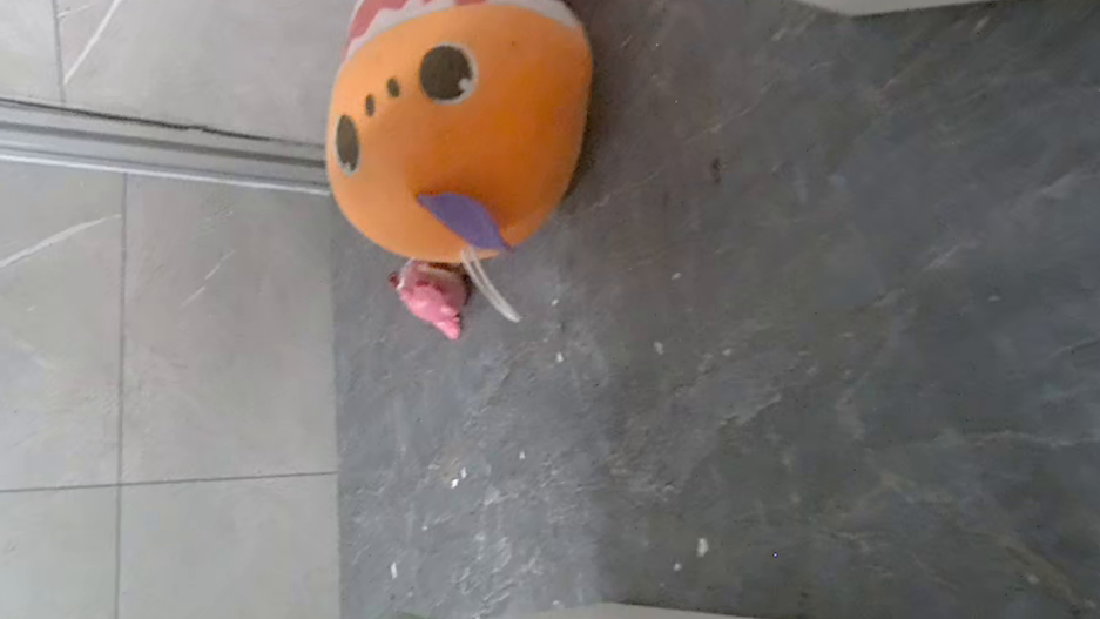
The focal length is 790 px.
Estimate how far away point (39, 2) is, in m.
0.532
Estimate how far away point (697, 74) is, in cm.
28.3
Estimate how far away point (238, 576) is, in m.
0.711
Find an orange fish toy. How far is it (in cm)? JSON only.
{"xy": [464, 114], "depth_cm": 29.6}
